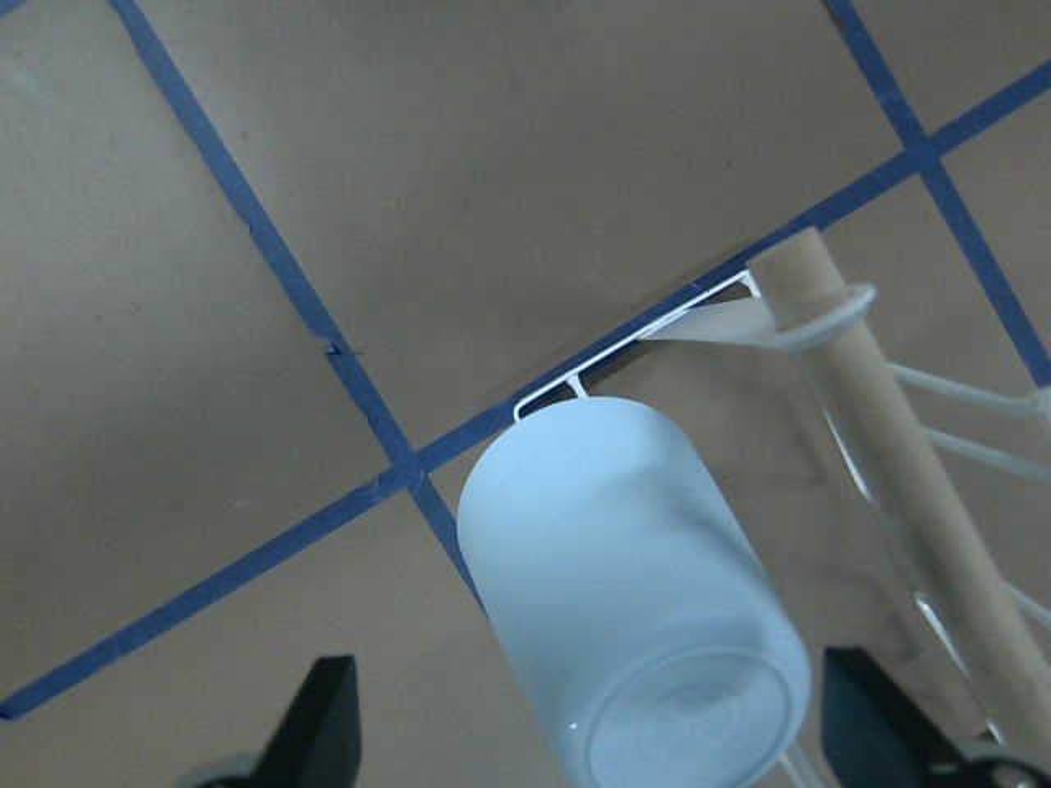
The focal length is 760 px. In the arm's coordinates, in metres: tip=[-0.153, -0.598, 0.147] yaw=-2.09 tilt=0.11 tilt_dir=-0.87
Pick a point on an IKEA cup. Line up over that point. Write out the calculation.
IKEA cup: at (651, 644)
Where the gripper would land: (585, 671)
Gap right in the image ≈ 0.012 m
Gap up in the image ≈ 0.010 m
Image right, in the arm's axes = (cos(yaw), sin(yaw)) = (cos(-2.09), sin(-2.09)) = (-0.496, -0.868)
Image up, in the arm's axes = (-sin(yaw), cos(yaw)) = (0.868, -0.496)
Move = gap right × image right + gap up × image up = 0.012 × (-0.496, -0.868) + 0.010 × (0.868, -0.496) = (0.003, -0.015) m
Target = tip + move = (-0.153, -0.598) + (0.003, -0.015) = (-0.150, -0.613) m
Length of the move = √(0.003² + (-0.015)²) = 0.015 m
Lined up before the move (within 0.02 m)? 0.015 < 0.02, so yes
